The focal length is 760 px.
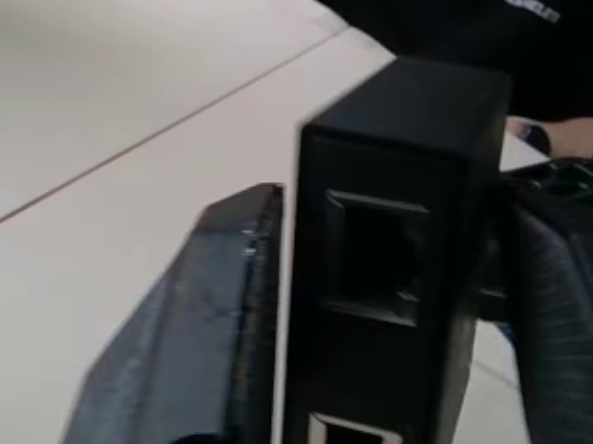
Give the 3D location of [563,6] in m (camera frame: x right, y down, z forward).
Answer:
(0.302, -0.244, 0.829)

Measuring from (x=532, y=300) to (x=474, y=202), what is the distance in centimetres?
1.3

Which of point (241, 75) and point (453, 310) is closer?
point (453, 310)

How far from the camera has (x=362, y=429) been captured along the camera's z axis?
96 mm

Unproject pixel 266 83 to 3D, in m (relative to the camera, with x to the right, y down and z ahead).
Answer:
(-0.020, -0.093, 0.501)

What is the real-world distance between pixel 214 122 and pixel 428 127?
1.141ft

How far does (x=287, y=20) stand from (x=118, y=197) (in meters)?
0.347

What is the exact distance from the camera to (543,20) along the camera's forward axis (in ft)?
2.732

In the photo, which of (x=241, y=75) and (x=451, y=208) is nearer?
(x=451, y=208)

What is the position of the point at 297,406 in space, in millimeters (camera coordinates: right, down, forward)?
(0, 23, 97)

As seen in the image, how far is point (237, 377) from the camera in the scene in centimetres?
6.5

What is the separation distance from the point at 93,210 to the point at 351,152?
0.247 meters

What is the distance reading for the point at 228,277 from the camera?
7.6cm

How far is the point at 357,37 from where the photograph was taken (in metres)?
0.731

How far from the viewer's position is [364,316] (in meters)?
0.091

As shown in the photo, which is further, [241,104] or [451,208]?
[241,104]

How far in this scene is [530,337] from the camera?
0.087 metres

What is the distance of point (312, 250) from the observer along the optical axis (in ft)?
0.296

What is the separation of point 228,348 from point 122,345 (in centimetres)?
1.0

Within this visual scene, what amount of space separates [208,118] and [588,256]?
36.7 cm

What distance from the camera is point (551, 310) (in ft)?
0.263
